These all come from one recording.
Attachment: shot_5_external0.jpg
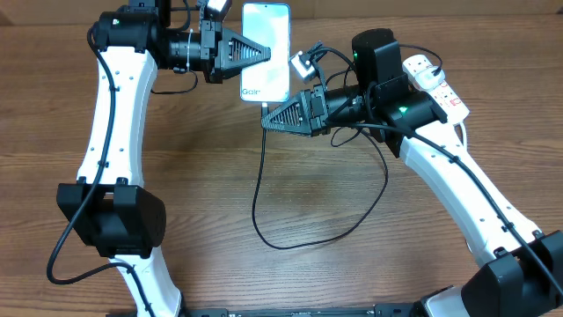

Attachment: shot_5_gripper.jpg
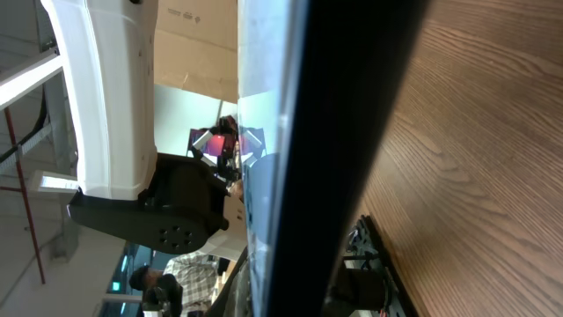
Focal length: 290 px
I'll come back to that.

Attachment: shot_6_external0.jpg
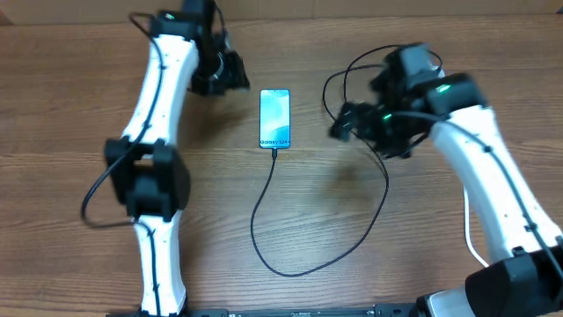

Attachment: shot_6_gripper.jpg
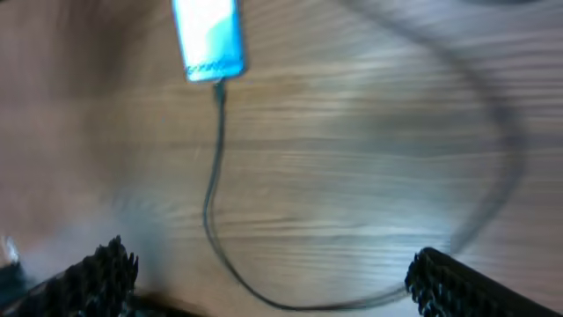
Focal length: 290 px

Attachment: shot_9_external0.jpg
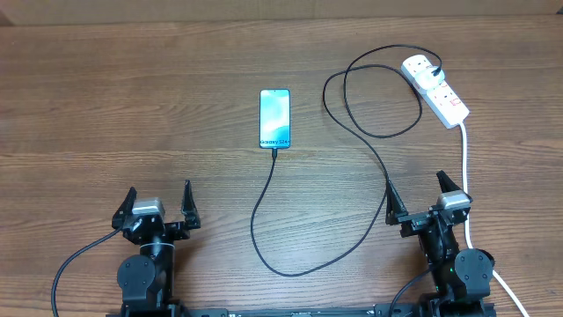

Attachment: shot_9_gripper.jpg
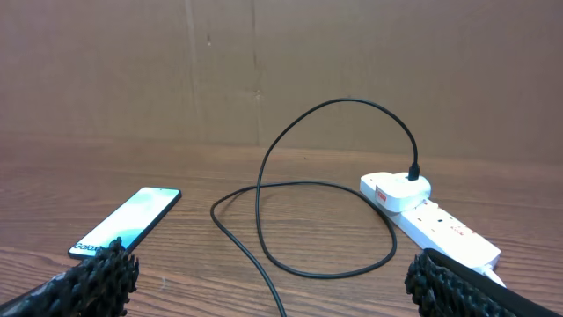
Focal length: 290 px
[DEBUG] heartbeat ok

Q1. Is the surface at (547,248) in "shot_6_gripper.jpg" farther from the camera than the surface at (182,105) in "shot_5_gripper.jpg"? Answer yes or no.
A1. no

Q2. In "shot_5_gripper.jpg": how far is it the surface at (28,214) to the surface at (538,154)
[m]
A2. 4.883

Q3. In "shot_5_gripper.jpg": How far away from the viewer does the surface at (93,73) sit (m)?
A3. 0.200

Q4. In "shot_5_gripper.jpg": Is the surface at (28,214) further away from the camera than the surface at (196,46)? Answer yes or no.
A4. yes

